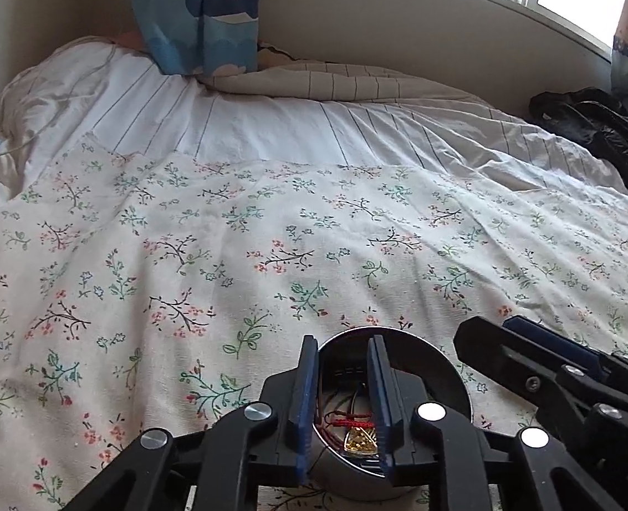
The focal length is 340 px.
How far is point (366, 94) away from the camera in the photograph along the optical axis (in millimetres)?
751

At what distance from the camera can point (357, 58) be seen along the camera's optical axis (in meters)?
0.88

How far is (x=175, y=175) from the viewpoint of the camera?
1.420 feet

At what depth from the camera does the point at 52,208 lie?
324mm

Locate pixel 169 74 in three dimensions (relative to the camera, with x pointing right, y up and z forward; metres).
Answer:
(-0.336, 0.412, 0.655)

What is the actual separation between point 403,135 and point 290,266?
442mm

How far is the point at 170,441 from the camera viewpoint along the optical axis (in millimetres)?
68

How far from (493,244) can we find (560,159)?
1.739 feet

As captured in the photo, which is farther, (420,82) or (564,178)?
(420,82)

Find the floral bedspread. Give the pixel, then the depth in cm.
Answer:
(130,254), 30.4 cm

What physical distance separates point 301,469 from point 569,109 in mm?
1115

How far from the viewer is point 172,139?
50.9cm

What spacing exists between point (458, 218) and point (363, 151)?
0.23 meters

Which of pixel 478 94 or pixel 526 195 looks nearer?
pixel 526 195

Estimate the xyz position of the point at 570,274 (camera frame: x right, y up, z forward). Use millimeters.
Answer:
(293, -21, 311)

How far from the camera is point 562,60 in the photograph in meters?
0.84

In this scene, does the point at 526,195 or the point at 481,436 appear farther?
the point at 526,195

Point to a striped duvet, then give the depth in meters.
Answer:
(285, 120), 0.633 meters

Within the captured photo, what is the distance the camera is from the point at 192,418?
17.9 cm
